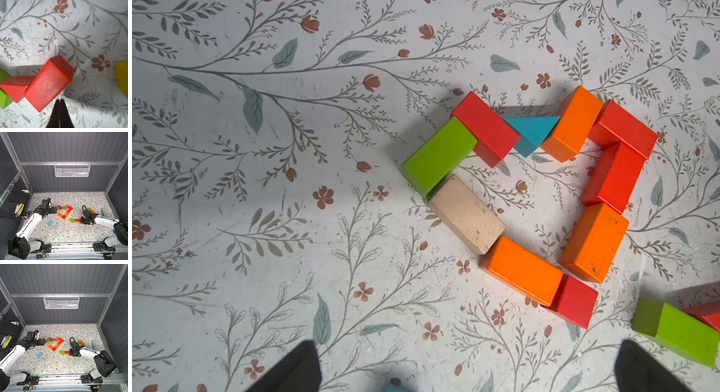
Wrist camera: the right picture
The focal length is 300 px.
Q1. Give me the fingertip distance to the teal wedge near (530, 133). Report lengths in inches. Number only.
A1. 8.1

Q2. how far is the red cube near (576, 302) in front of gripper along the direction its pointing
Report lengths in inches. Number only.
A2. 4.6

